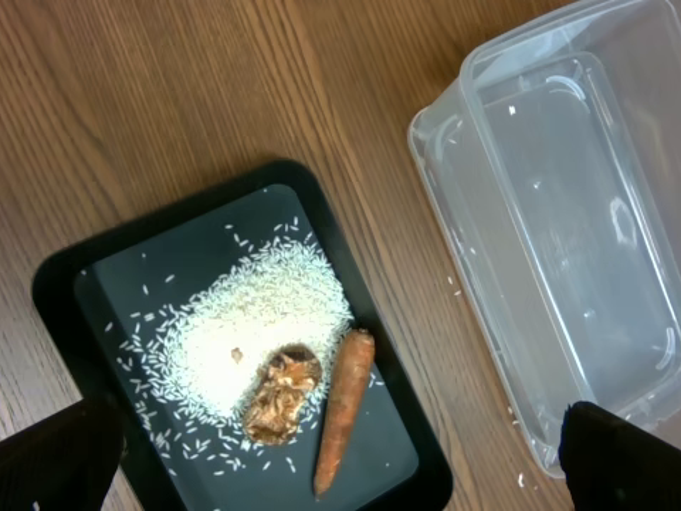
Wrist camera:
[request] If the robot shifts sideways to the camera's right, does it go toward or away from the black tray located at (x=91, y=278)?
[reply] away from
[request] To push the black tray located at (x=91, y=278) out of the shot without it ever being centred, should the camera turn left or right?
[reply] right
